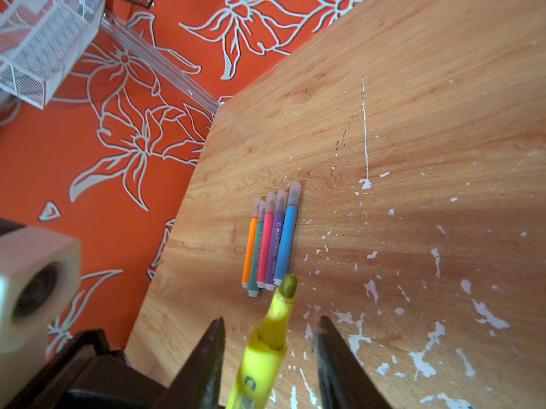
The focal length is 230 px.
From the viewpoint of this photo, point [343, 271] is 243 mm away.
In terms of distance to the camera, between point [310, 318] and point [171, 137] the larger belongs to point [171, 137].
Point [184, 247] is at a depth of 544 mm.
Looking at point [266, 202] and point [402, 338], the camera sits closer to point [402, 338].
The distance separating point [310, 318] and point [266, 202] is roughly 176 mm.
